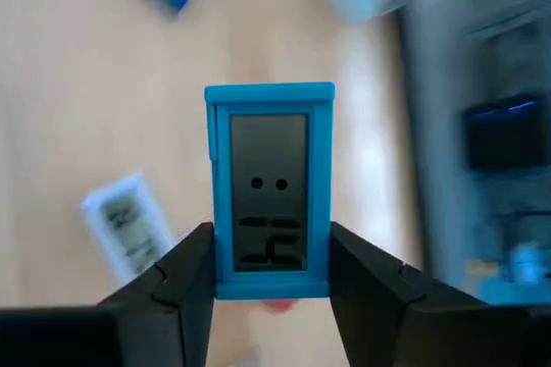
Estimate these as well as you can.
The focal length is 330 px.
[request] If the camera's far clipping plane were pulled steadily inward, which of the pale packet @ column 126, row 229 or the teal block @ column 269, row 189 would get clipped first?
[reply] The pale packet
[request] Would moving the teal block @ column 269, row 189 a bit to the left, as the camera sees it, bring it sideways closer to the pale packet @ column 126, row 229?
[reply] Yes
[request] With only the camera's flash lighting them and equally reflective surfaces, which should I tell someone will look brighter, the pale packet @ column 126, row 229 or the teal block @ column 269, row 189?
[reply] The teal block
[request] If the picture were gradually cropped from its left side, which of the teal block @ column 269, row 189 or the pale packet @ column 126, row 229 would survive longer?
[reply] The teal block
